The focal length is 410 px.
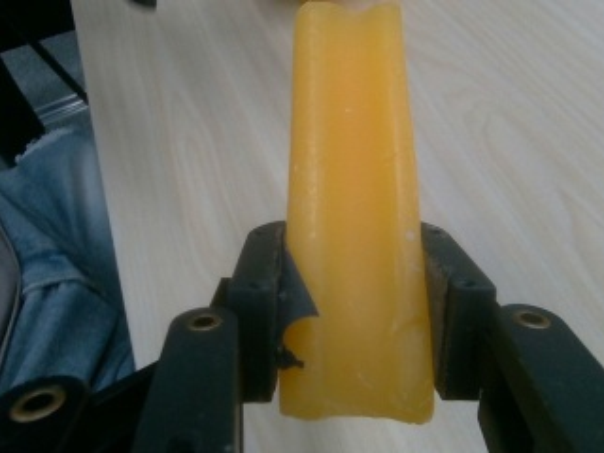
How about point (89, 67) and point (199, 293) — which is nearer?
point (199, 293)

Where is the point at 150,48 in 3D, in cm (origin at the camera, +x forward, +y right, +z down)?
(34.0, -12.6, -14.8)

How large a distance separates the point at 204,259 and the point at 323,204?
166 millimetres

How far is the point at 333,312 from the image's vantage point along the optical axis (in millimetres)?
81

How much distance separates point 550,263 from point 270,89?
21.5cm

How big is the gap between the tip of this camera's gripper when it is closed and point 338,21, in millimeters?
65

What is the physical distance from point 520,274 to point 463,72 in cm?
15.4

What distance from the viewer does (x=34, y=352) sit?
9.89 inches

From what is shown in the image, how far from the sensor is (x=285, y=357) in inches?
3.11

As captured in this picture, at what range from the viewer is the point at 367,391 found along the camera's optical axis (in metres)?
0.077

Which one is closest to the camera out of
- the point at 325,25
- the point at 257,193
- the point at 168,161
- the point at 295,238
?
the point at 295,238

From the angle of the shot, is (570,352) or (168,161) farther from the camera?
(168,161)

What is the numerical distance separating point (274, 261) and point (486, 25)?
316mm

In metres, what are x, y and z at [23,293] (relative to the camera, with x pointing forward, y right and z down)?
(0.265, -0.179, 0.043)

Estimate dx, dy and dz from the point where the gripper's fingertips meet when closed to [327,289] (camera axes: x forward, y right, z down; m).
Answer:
(-0.029, -0.005, 0.006)

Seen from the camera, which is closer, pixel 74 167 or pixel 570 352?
pixel 570 352

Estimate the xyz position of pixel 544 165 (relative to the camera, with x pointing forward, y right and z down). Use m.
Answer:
(0.247, 0.148, -0.038)

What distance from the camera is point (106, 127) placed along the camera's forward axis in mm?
303

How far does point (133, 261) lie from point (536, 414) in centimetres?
23.6

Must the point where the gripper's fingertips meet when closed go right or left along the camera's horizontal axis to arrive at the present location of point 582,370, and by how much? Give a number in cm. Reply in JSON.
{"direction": "right", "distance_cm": 2.9}

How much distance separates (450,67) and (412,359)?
0.272 metres

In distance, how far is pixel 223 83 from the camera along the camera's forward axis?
31.1 cm

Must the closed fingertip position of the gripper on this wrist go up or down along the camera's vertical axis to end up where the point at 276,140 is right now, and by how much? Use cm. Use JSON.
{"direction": "up", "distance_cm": 6.5}

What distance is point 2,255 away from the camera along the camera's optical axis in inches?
10.79

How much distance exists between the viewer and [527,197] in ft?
0.783

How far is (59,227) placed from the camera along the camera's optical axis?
12.52 inches

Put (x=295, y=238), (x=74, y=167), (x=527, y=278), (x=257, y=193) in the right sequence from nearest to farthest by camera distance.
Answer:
(x=295, y=238), (x=527, y=278), (x=257, y=193), (x=74, y=167)
